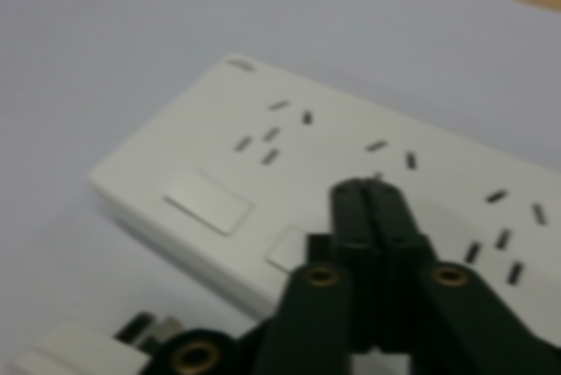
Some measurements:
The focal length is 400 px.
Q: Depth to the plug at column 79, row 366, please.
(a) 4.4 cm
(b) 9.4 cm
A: b
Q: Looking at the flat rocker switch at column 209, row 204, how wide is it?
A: 1.4 cm
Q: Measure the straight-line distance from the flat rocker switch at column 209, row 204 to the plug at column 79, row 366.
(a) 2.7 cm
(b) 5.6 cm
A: b
